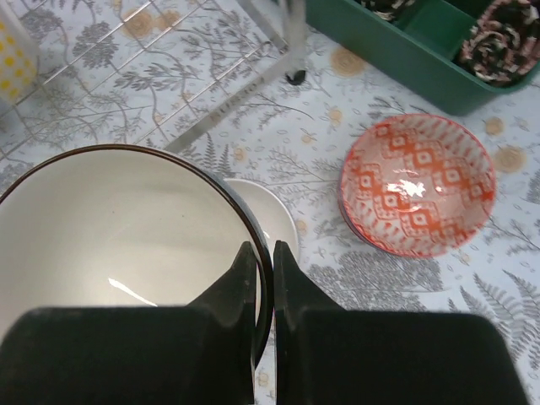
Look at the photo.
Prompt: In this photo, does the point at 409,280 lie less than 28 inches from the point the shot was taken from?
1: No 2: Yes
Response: 2

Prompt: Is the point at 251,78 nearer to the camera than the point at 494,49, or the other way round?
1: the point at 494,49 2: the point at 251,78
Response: 1

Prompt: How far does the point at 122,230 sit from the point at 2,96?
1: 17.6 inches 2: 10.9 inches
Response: 2

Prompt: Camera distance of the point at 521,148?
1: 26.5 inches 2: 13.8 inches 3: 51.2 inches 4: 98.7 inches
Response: 2

